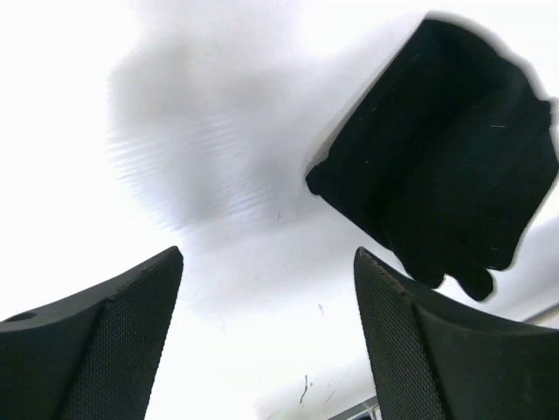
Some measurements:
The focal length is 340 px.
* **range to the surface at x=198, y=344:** 269 millimeters.
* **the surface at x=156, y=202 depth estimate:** 208 millimeters.
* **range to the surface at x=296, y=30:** 190 millimeters.
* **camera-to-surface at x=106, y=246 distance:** 210 millimeters.
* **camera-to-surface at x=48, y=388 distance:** 65 millimeters.
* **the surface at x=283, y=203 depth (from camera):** 237 millimeters.
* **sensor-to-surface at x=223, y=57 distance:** 184 millimeters.
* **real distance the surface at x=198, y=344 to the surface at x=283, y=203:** 132 millimeters.
